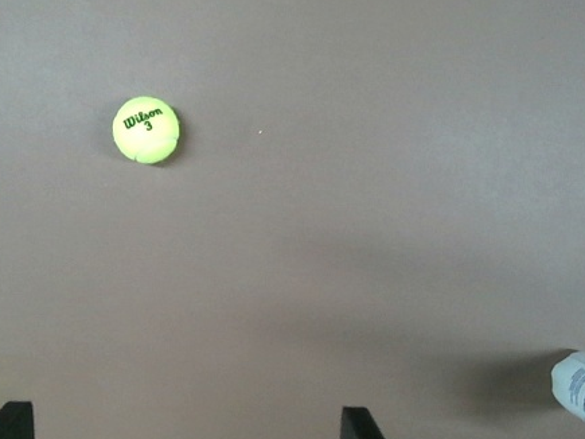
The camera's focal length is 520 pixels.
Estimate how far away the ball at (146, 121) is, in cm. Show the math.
Physical size ≈ 6.7 cm
Endpoints: (146, 97), (146, 163)
Size in the image = 163 - 97 = 66 px
Distance from the camera = focal length * physical size / size in the image = 520 * 6.7 / 66 = 52.8 cm
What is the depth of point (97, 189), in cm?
59.3
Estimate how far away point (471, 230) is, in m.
0.59
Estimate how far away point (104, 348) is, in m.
0.62
